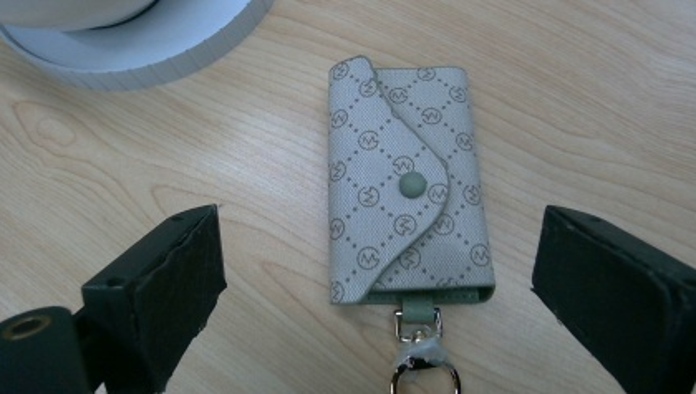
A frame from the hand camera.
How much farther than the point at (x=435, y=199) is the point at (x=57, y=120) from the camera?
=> Approximately 4.9 centimeters.
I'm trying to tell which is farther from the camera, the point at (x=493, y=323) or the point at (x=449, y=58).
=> The point at (x=449, y=58).
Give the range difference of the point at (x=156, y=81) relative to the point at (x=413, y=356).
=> Approximately 5.1 centimeters.
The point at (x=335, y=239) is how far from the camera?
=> Approximately 14.2 centimeters.
